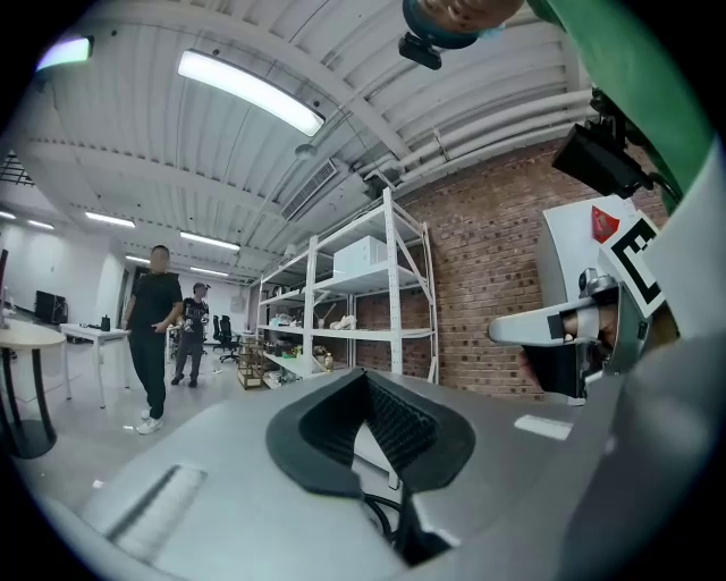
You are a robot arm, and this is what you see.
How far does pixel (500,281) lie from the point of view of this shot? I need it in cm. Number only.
109.8
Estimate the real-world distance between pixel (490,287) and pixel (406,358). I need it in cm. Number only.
96.4
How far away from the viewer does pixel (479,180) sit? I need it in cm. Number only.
127.2
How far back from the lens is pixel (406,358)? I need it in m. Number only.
1.532
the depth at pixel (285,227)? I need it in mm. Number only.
3182
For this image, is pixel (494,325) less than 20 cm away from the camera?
yes
